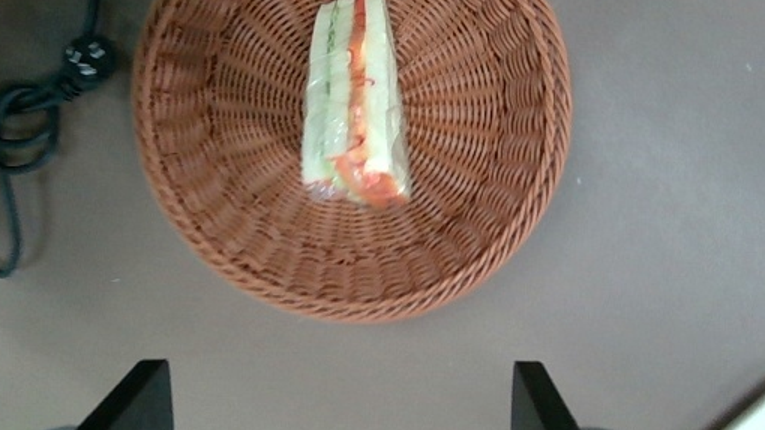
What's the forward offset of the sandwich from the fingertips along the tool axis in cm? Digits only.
18.4
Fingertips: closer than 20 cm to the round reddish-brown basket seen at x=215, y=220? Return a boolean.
False
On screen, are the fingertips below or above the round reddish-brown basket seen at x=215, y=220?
Below
